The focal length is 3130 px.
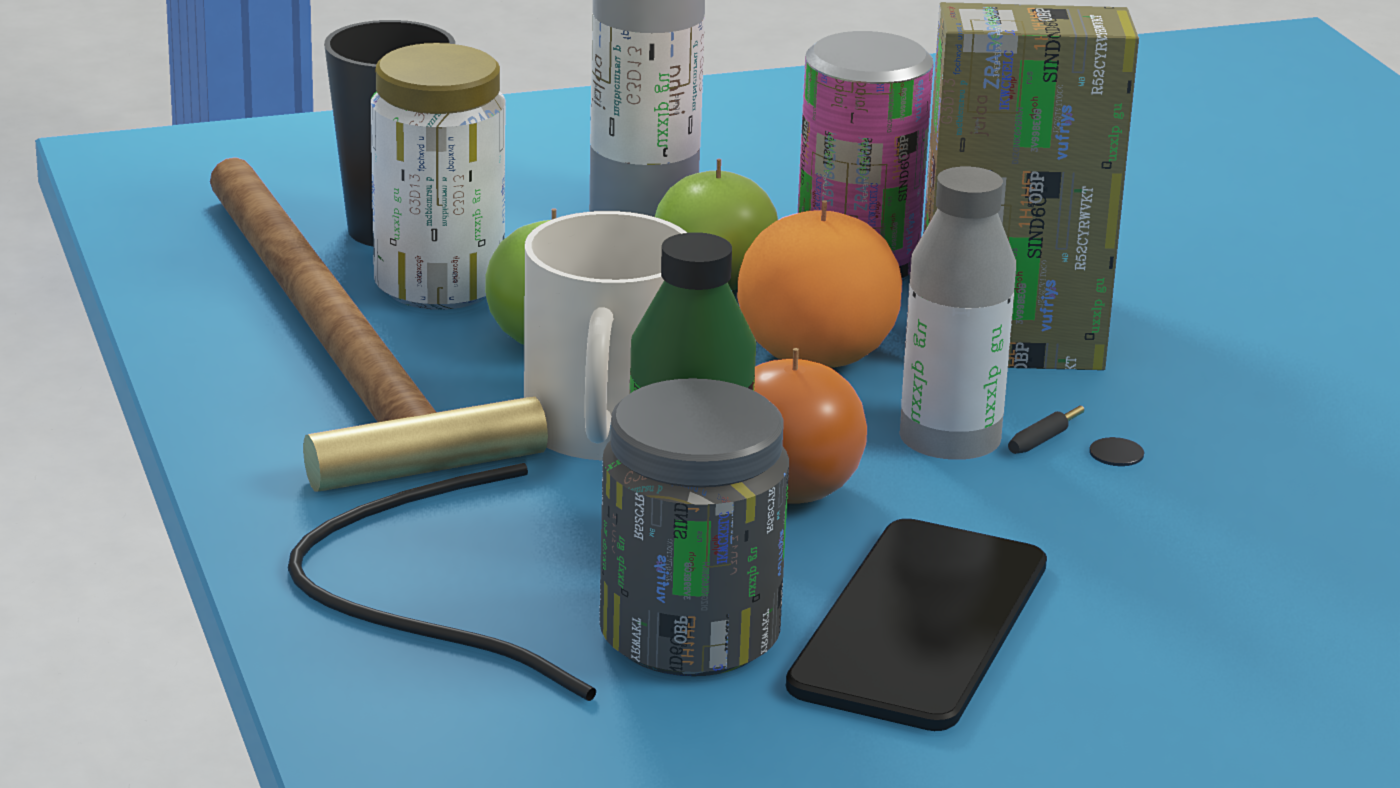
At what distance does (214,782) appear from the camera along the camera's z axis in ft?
8.80

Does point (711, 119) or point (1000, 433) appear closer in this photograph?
point (1000, 433)

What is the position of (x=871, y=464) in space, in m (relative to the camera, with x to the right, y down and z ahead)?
(0.081, 0.033, 1.468)

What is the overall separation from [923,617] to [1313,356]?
352 millimetres

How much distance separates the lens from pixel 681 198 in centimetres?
160.3

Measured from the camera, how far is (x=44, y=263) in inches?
141.46

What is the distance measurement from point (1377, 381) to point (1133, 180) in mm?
262

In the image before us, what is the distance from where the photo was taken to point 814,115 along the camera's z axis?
160.5 centimetres

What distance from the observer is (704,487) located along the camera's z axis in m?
1.26

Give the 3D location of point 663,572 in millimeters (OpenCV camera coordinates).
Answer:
(-15, 73, 1272)

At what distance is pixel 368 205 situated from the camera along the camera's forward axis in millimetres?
1654

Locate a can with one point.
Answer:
(868, 133)

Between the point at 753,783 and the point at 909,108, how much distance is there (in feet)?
1.57

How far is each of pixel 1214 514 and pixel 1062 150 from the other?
0.646 ft

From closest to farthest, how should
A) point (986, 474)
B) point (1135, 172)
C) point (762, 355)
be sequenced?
1. point (986, 474)
2. point (762, 355)
3. point (1135, 172)

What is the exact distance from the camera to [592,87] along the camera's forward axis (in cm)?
167.9

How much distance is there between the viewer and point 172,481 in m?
1.43

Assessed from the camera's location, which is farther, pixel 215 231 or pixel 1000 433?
pixel 215 231
